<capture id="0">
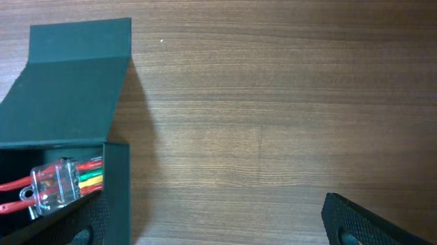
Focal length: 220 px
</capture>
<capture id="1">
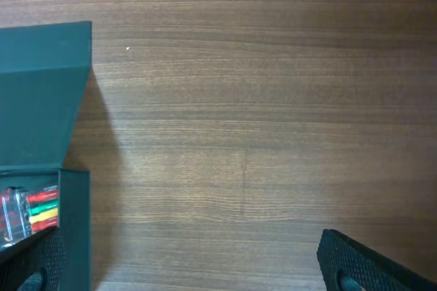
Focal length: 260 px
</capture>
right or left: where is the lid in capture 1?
left
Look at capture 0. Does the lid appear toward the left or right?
left
